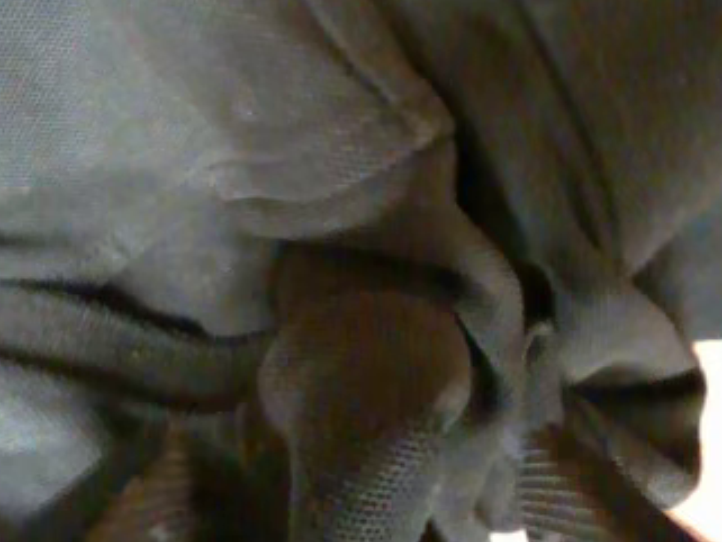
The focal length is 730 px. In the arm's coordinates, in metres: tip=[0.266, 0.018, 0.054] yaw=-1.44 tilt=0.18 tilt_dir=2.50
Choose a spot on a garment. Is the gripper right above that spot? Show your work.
Garment: at (327, 97)
Going straight down, the gripper lands at: (351, 460)
Offset right in the image: about -0.009 m
Offset up in the image: about 0.034 m
Image right, in the arm's axes = (cos(yaw), sin(yaw)) = (cos(-1.44), sin(-1.44)) = (0.130, -0.991)
Image up, in the arm's axes = (-sin(yaw), cos(yaw)) = (0.991, 0.130)
Move = offset right * image right + offset up * image up = -0.009 * (0.130, -0.991) + 0.034 * (0.991, 0.130) = (0.033, 0.013) m
Target = tip + move = (0.266, 0.018) + (0.033, 0.013) = (0.299, 0.031) m
Distance to move = sqrt(0.033^2 + 0.013^2) = 0.035 m
Lined up (within 0.02 m)? 0.035 >= 0.02, so no
